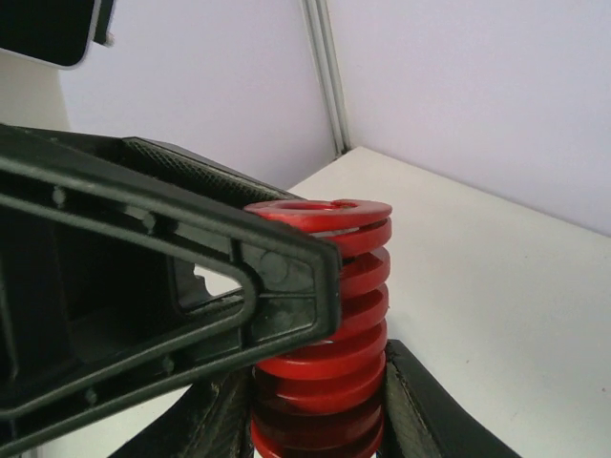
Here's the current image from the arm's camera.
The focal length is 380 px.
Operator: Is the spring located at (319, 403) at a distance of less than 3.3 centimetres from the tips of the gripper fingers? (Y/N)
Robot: Y
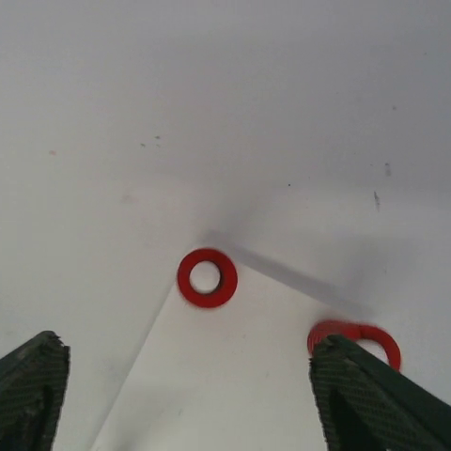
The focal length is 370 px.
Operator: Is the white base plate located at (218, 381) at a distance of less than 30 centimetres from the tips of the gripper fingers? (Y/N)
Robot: Y
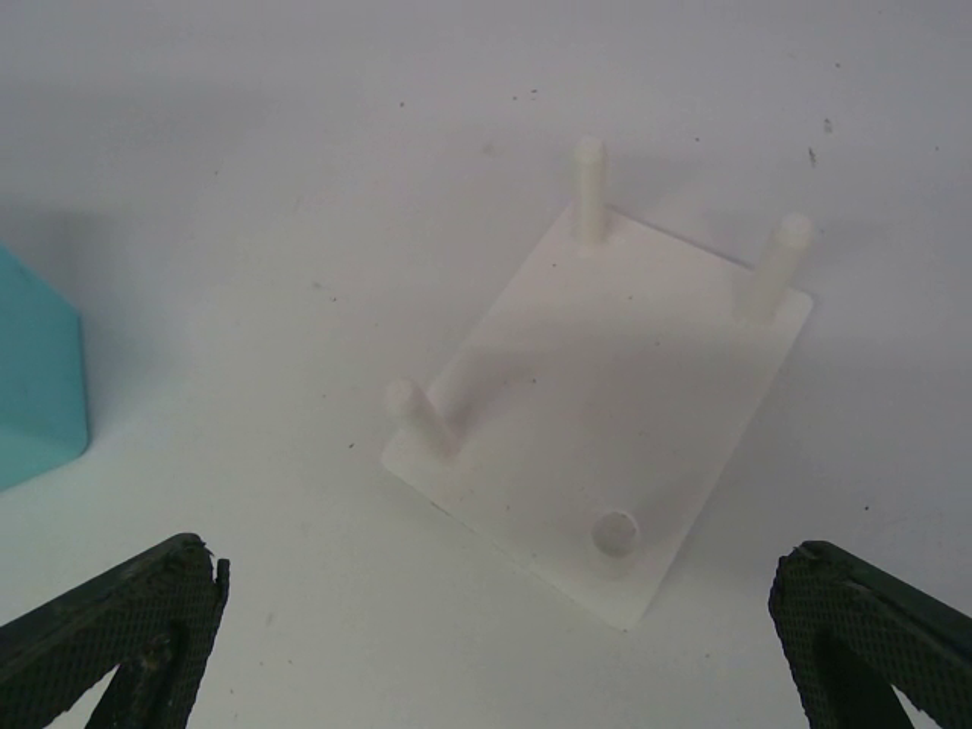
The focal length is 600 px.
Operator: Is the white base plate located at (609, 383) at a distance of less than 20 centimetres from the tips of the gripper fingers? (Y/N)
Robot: Y
